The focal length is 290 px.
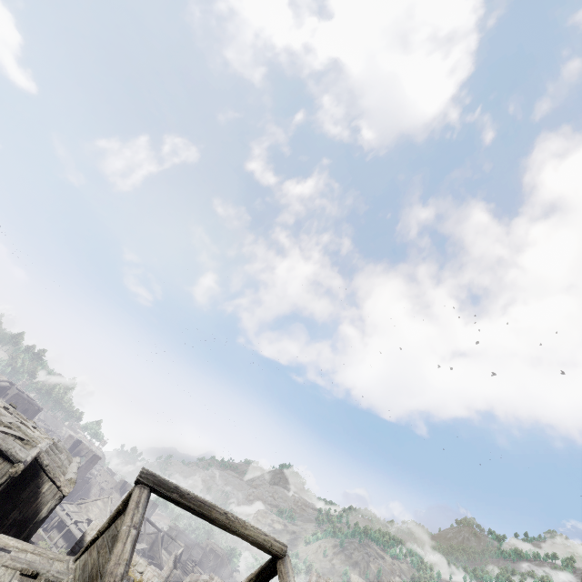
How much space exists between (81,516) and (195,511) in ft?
150

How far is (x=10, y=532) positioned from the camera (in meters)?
12.1

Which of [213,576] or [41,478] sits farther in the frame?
[213,576]

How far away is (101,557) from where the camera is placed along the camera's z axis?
7055 mm

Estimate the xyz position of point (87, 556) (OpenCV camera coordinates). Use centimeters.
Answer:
(-587, 768, 841)

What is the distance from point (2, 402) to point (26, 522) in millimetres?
8641

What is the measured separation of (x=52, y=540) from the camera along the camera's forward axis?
1446 inches

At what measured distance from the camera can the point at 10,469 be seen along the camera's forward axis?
11203mm

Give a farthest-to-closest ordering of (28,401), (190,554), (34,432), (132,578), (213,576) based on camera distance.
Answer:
(190,554) > (28,401) > (213,576) > (34,432) > (132,578)

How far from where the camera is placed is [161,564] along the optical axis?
44.3 metres

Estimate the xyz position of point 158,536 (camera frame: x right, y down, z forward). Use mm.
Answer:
(-21640, 40083, 47594)

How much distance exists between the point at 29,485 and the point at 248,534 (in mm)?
11327

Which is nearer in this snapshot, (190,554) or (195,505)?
(195,505)

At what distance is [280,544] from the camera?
29.4ft

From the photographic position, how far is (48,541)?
1382 inches

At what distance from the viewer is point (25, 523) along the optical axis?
492 inches

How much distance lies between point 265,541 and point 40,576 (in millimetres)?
5961

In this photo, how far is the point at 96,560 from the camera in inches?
285

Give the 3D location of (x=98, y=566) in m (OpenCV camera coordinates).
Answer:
(-4.48, 6.41, 6.78)

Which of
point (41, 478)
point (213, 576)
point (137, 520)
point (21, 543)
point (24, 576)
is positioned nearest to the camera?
point (137, 520)

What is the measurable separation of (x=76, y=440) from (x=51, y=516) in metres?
18.7

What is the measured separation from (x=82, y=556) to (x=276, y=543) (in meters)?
6.09

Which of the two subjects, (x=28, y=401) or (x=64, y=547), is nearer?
(x=64, y=547)
